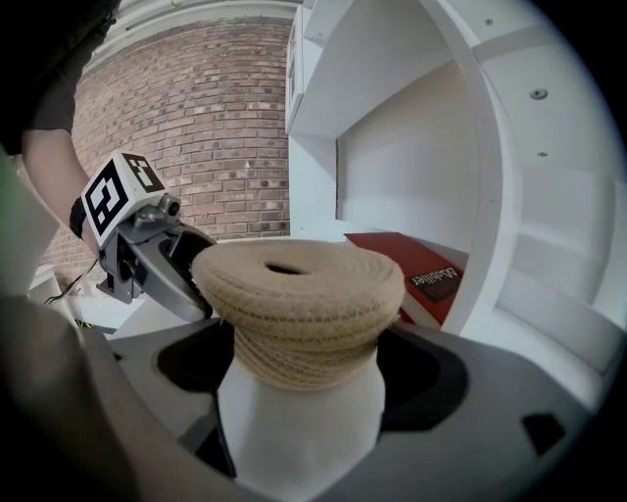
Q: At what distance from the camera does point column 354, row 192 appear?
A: About 71.3 cm.
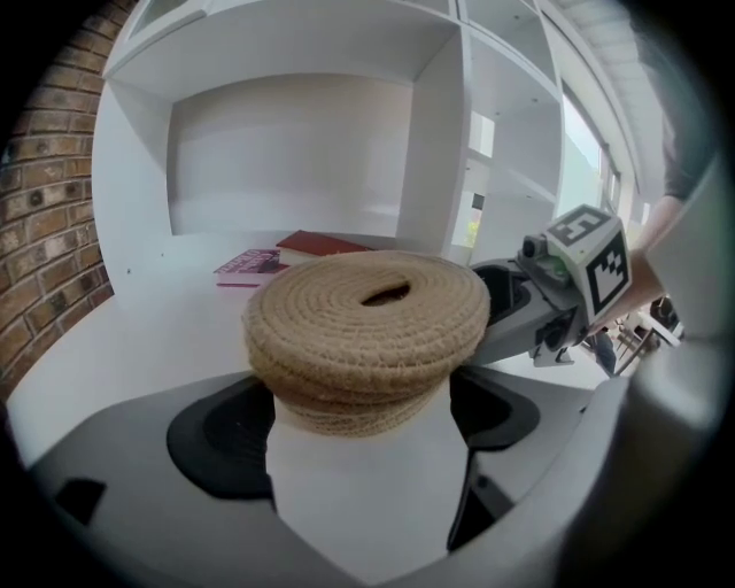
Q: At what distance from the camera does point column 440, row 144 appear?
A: About 21.8 cm.
